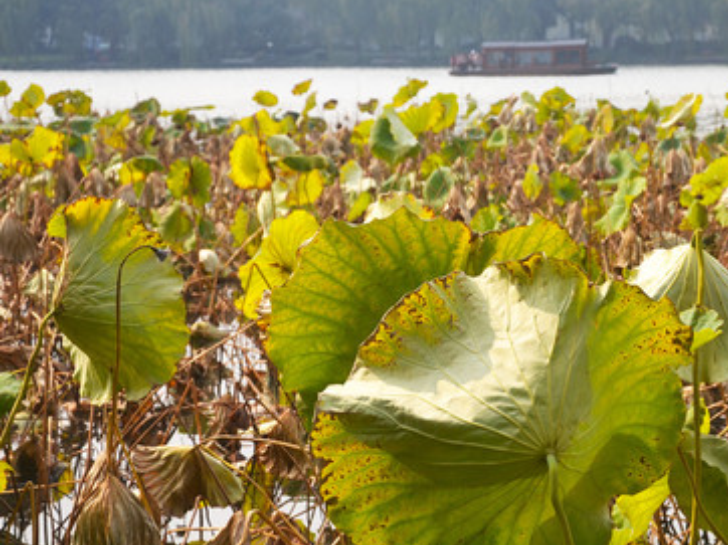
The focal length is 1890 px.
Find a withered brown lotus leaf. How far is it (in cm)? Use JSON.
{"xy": [113, 531], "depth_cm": 291.9}
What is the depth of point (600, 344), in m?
2.156
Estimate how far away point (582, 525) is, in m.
2.263
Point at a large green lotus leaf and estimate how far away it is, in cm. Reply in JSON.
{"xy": [503, 421], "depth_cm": 211.3}
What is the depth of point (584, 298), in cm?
214.8
